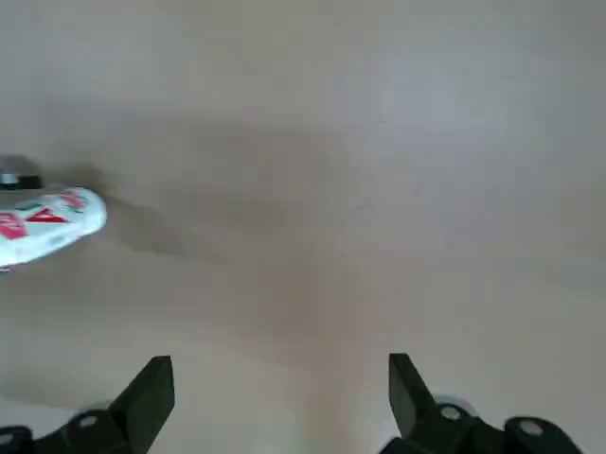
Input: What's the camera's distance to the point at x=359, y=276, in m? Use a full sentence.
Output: From where the picture was taken, the point at x=359, y=276 is about 0.513 m away.
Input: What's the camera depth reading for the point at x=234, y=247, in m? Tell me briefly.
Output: The depth at the point at x=234, y=247 is 0.516 m.
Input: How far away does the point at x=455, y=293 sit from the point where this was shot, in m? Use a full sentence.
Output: Measured from the camera, the point at x=455, y=293 is 0.509 m away.
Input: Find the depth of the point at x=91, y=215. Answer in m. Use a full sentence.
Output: The photo places the point at x=91, y=215 at a depth of 0.470 m.
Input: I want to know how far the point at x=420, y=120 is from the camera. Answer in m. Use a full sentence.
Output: The distance between the lens and the point at x=420, y=120 is 0.447 m.
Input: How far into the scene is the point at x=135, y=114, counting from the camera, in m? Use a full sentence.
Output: Looking through the camera, the point at x=135, y=114 is about 0.473 m away.
